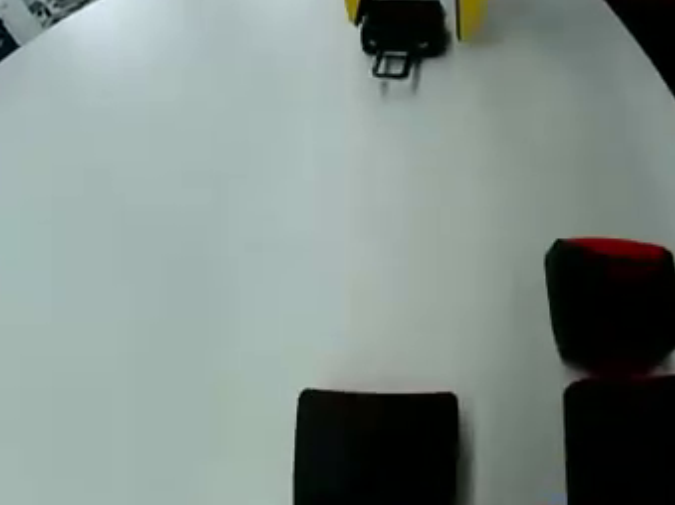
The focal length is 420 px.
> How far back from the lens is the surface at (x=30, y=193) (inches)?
Looks like 10.1in.
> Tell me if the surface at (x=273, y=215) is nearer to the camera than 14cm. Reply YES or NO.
NO.
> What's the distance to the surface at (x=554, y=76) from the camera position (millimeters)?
Its depth is about 223mm.
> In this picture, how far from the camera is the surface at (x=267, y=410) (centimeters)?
I'd say 15.5cm.
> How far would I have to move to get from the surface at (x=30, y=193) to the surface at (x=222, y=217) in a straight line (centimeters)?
It comes to 18.5cm.
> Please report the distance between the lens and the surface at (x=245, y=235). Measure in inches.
I'd estimate 7.7in.
